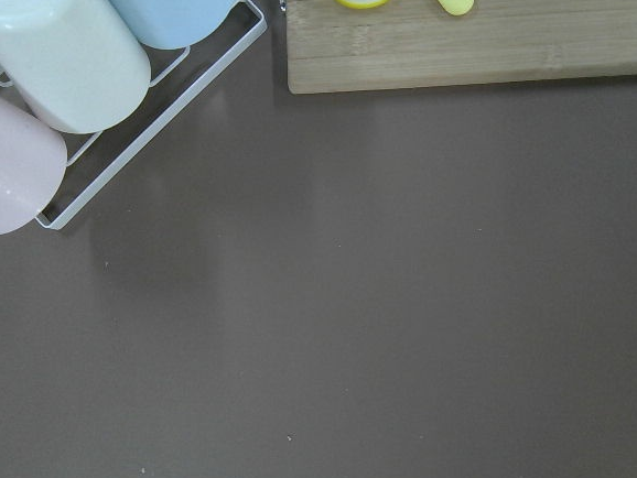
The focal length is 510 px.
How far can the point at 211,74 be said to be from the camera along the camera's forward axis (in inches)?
15.29

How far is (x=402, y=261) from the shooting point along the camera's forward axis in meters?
0.370

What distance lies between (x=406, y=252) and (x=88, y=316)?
24.2 cm

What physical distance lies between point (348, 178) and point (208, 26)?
141mm

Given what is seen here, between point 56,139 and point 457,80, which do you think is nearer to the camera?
point 56,139

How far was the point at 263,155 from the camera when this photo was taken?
0.385 m

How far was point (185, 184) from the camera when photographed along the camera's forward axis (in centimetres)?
38.8

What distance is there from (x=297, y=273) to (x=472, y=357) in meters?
0.137

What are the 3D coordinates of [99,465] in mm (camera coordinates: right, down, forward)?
(-161, 167, 375)

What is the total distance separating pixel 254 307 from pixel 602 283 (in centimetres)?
24.6

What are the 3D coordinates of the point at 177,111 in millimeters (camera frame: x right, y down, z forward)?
(-107, -97, 392)

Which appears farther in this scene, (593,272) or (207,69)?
(207,69)

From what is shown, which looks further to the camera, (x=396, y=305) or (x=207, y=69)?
(x=207, y=69)

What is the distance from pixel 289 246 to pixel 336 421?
0.426 ft

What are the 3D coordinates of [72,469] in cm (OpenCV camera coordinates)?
(-18.2, 17.1, 37.7)

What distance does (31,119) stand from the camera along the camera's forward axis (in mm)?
294

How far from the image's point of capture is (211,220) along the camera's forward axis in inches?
15.14

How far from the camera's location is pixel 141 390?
37.8 centimetres

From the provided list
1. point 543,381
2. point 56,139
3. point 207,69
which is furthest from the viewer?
point 207,69

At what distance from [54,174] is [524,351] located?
0.324 m

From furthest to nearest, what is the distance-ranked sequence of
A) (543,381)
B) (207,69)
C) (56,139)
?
(207,69) → (543,381) → (56,139)

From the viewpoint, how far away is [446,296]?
1.200 ft

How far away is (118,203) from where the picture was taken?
39.2cm
